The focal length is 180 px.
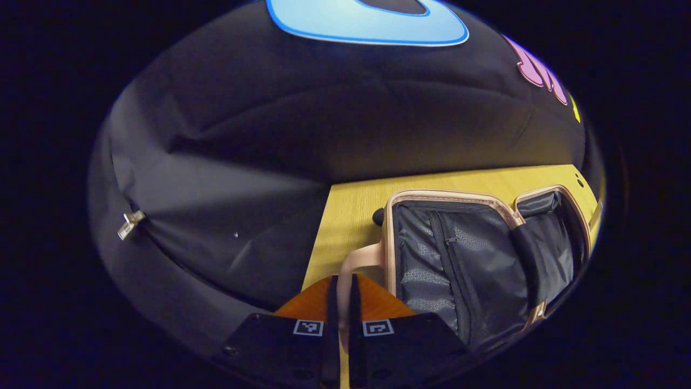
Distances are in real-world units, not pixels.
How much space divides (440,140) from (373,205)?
209mm

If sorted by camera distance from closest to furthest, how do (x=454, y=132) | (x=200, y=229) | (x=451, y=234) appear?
(x=451, y=234) < (x=454, y=132) < (x=200, y=229)

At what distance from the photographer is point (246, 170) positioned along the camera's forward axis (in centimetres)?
32.1

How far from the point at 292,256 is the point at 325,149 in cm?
30.6

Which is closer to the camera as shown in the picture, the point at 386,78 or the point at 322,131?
the point at 386,78

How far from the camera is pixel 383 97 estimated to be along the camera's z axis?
0.20m

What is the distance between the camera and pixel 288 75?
0.540 feet

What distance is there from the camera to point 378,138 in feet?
0.93

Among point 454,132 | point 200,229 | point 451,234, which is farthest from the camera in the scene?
point 200,229

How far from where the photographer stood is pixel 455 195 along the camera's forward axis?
0.638 ft

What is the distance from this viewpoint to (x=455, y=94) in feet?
0.58

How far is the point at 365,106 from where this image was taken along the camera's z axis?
8.67 inches

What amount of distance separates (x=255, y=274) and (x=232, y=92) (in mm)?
477

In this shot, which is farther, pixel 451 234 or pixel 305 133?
pixel 305 133

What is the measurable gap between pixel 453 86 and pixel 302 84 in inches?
8.60

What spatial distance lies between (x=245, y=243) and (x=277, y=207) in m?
0.17

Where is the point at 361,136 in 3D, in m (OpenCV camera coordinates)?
(0.031, -0.119, 0.280)

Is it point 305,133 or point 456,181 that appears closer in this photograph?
point 305,133

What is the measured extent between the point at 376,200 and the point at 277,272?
32.5 centimetres

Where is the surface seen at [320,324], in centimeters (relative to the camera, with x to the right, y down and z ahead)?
(-1.1, 6.9, 6.1)

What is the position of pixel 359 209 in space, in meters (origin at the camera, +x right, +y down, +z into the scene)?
(0.035, 0.030, 0.371)

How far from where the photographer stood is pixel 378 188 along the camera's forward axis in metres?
0.41

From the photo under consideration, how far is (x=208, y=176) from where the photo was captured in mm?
283
